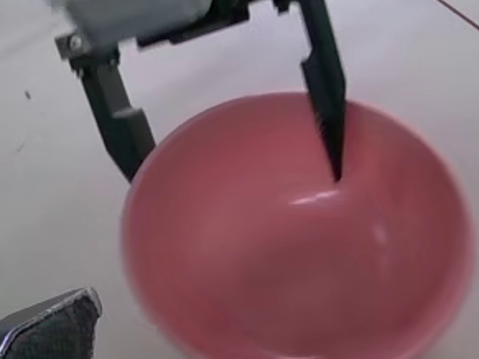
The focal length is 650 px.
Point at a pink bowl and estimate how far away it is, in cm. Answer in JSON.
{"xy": [297, 280], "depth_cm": 27.3}
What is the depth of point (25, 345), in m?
0.08
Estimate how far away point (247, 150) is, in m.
0.27
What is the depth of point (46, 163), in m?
0.33
